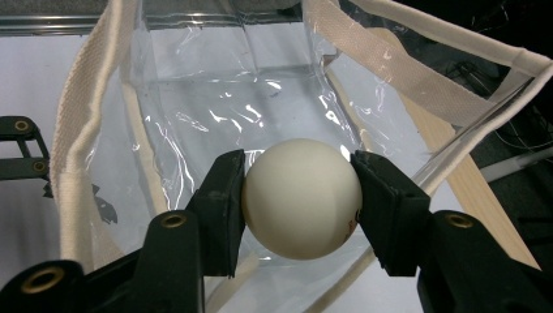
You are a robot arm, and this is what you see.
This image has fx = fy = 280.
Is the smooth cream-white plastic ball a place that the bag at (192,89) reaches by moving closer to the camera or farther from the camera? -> closer
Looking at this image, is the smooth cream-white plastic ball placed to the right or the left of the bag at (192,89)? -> right
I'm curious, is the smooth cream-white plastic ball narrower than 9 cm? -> yes
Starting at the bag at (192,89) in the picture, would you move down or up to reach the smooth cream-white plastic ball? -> down
